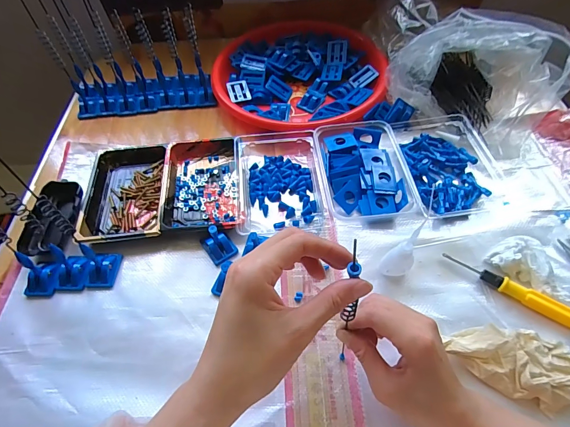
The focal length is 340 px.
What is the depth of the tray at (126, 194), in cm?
47.6
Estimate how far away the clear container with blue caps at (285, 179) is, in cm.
47.2
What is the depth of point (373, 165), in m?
0.451
